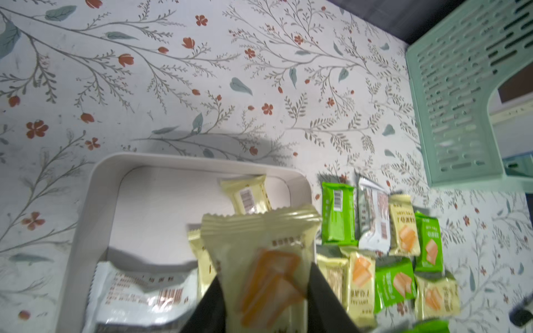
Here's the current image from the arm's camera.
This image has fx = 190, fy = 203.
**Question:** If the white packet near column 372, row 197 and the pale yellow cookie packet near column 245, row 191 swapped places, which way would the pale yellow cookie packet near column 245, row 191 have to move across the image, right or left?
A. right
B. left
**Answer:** A. right

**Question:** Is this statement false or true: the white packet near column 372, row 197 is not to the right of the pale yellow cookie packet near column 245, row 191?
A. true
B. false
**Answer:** B. false

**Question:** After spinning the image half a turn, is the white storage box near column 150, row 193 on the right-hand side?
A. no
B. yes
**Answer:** B. yes

